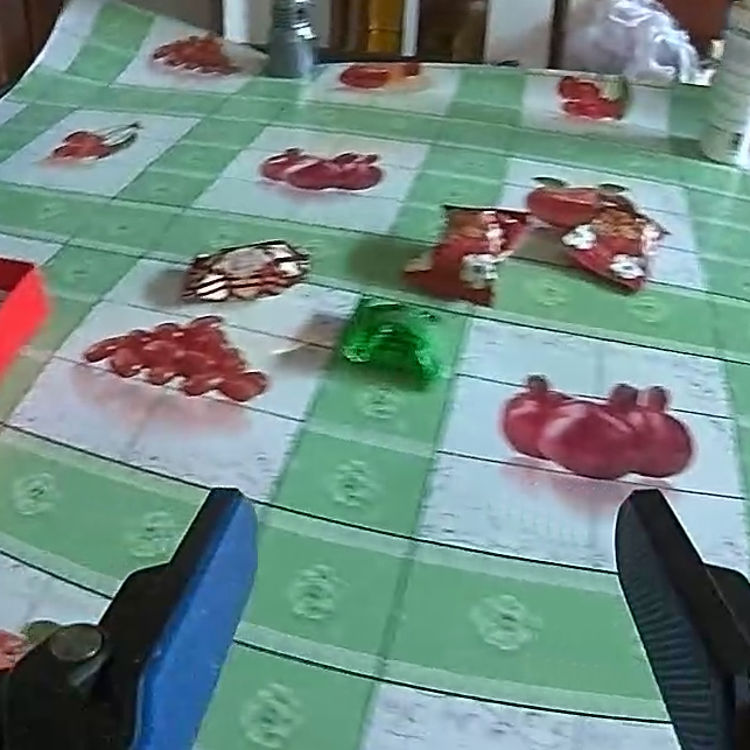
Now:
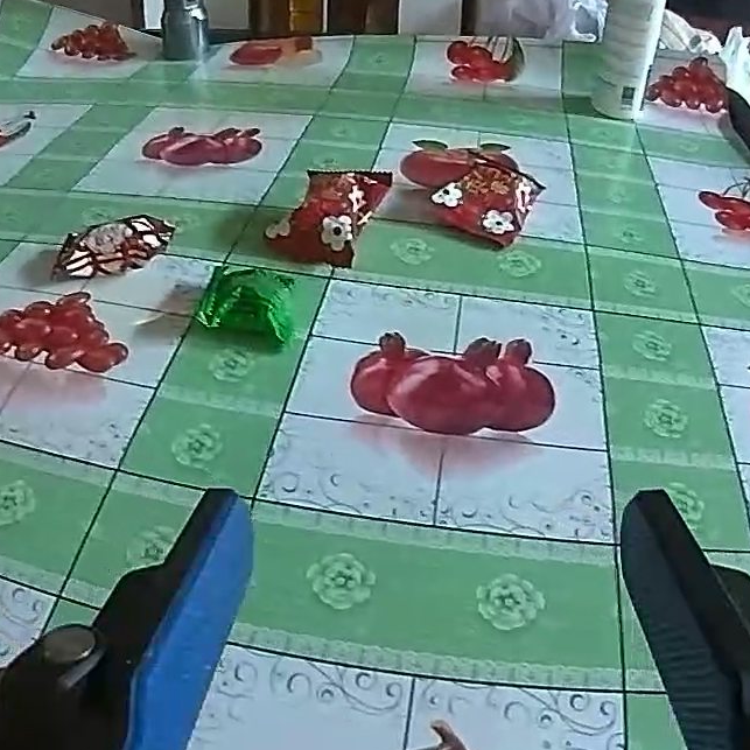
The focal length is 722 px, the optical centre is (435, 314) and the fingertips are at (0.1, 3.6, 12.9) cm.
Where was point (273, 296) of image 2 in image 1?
[423, 334]
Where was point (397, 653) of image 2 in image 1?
[563, 693]
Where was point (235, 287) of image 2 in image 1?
[383, 322]
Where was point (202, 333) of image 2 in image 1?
[346, 366]
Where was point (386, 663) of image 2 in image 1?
[553, 702]
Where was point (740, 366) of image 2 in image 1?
out of view
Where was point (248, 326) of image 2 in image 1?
[395, 363]
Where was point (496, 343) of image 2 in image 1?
[635, 389]
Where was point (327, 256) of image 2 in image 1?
[467, 293]
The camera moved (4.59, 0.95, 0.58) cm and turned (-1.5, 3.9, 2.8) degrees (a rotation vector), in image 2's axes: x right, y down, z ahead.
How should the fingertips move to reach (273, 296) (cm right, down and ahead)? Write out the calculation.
In image 1: (423, 334)
Lens distortion: small
With the camera's turn undone = (423, 334) rotated by (1.5, -3.9, -2.8) degrees = (374, 317)
Shift in x = 374 - 273 = 101 px
Pixels from centre = 374 - 435 = -61 px
Depth = (focal length * move right - pixels from centre * move ahead) / shift = (722 * 4.59 - (-61) * 0.58) / 101 = (3313.98 - (-35.38)) / 101 = 3349.36 / 101 = 33.2 cm
Right of the camera: about -7.6 cm
Down from the camera: about -0.8 cm
Offset = (right, down, depth) - fingertips = (-7.6, -0.8, 33.2) - (0.1, 3.6, 12.9) = (-7.7, -4.4, 20.3) cm
Between the fingers? no
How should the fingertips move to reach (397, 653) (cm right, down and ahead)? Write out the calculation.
In image 1: (563, 693)
Lens distortion: too large to triangulate
Depth: about 21.3 cm
Right of the camera: about -1.2 cm
Down from the camera: about 10.9 cm
Offset = (right, down, depth) - fingertips = (-1.2, 10.9, 21.3) - (0.1, 3.6, 12.9) = (-1.3, 7.3, 8.4) cm
Between the fingers? no
